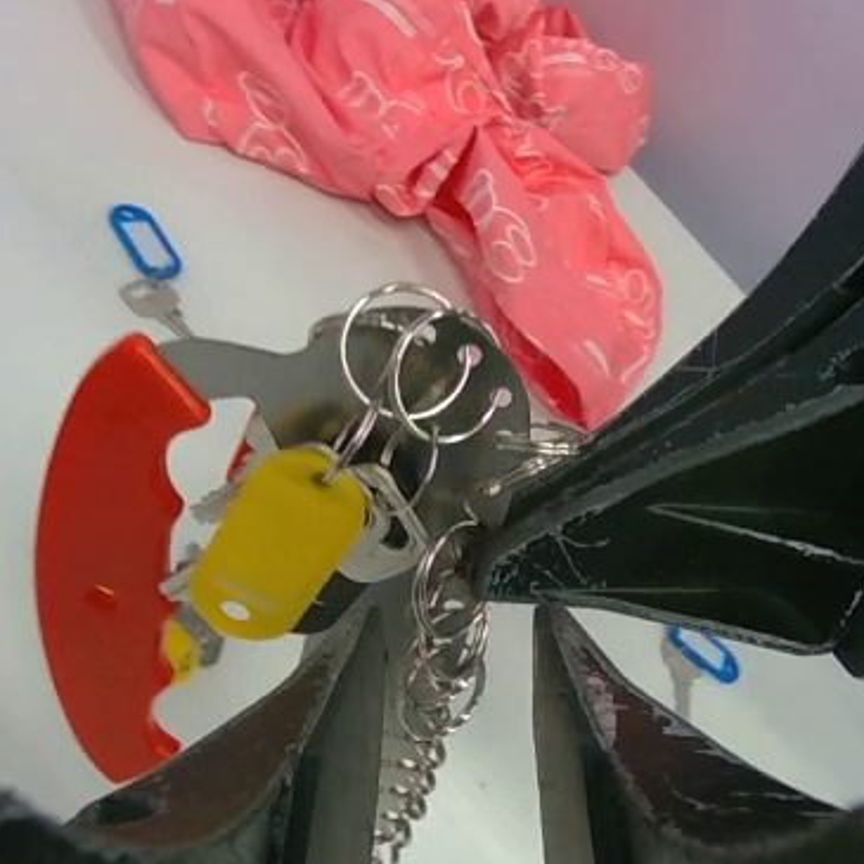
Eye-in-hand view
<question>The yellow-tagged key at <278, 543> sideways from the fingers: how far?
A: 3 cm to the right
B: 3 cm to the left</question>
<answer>B</answer>
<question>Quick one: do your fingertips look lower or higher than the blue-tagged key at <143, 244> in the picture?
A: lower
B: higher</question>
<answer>A</answer>
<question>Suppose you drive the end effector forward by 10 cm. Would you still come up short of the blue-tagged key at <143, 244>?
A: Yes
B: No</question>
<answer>A</answer>
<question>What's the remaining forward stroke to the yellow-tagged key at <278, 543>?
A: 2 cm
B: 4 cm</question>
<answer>A</answer>
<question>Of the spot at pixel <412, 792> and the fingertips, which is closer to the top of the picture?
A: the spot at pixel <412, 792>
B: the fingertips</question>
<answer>B</answer>
